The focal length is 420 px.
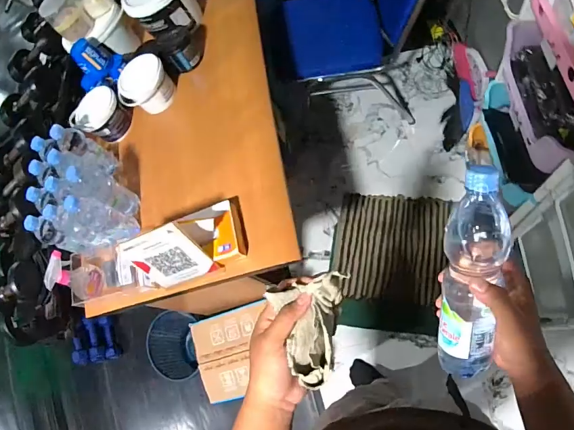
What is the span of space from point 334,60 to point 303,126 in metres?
0.486

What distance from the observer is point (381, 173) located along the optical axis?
1.602m

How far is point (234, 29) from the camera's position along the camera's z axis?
110.1 cm

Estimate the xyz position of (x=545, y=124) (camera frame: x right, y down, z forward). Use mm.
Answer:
(572, -222, 795)

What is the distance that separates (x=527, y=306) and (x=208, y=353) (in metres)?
1.077

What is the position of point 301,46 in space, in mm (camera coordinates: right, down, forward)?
(32, -601, 1401)

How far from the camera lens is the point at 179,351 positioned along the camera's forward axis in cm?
156.7

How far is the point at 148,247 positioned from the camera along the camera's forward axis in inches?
30.59

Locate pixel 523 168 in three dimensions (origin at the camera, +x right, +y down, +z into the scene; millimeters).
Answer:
(616, -136, 968)

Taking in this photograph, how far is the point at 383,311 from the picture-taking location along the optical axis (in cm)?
146.4

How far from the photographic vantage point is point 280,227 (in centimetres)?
90.4

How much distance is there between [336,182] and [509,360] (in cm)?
133.2

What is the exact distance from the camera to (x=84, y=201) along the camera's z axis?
84.1 cm

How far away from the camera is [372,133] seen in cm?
168.8

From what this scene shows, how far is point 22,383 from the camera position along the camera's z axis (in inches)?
73.69
